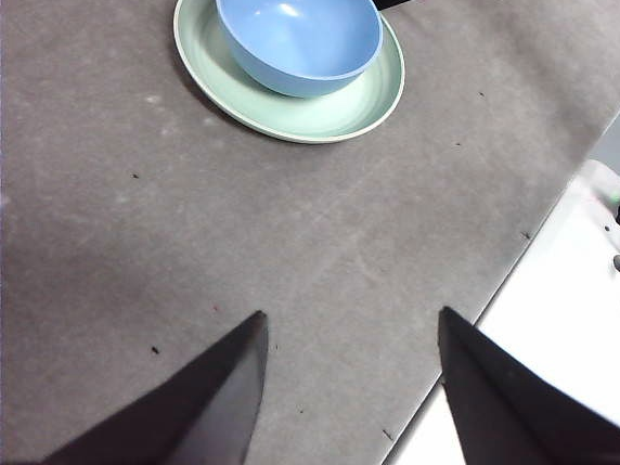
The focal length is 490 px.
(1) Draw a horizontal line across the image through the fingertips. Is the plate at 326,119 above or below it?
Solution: above
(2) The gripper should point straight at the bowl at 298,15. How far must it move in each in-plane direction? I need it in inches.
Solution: 2.1 left, 3.0 up
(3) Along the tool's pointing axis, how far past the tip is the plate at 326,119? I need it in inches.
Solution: 12.6
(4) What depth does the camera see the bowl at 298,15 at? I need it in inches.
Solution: 17.9
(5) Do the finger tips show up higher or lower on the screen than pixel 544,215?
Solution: lower
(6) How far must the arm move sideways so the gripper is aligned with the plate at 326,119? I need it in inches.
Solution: 1.0 left
